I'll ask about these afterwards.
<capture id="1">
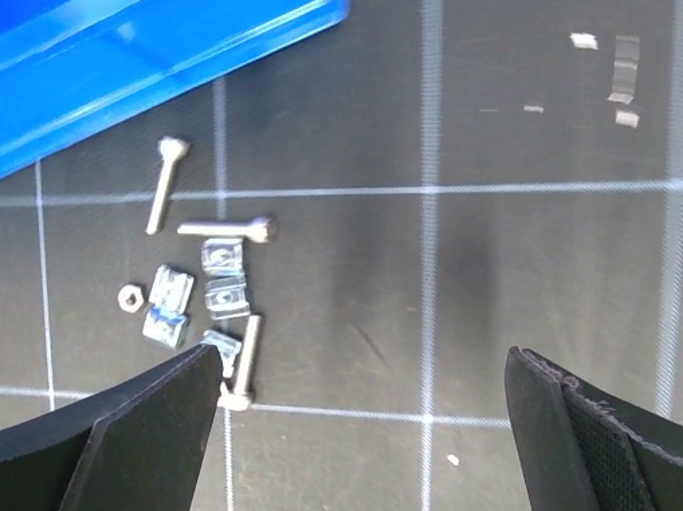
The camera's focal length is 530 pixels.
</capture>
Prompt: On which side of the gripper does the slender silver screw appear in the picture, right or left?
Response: Left.

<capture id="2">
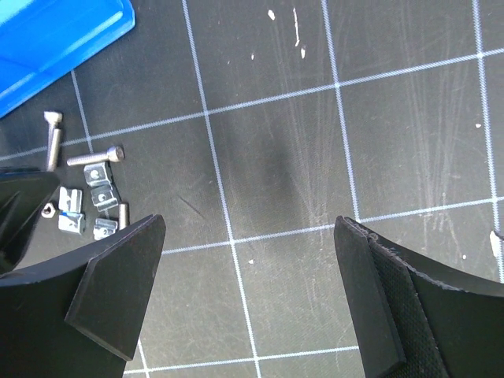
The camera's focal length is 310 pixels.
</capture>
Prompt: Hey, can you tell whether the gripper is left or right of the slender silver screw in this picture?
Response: Right.

